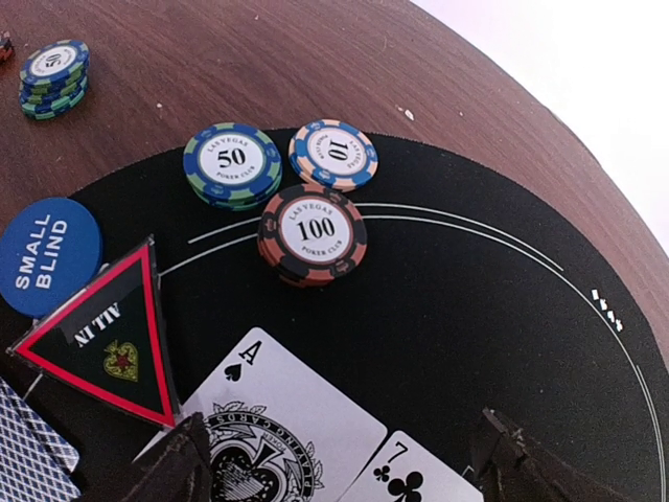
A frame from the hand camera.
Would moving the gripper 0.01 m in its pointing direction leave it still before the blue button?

yes

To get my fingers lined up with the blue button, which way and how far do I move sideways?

0.109 m left

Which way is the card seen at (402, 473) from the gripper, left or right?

right

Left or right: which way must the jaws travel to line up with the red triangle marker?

left

